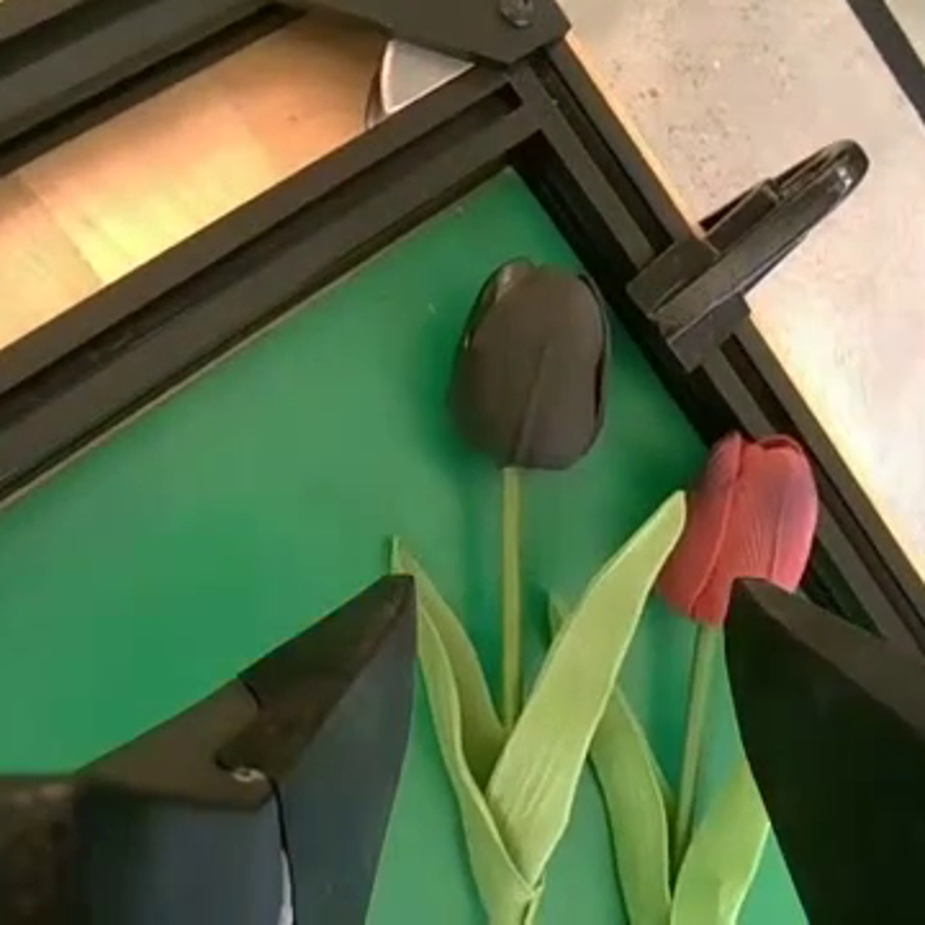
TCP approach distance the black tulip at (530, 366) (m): 0.081
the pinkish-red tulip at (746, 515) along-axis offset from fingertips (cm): 7.7
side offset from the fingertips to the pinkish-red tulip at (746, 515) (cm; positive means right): 5.2
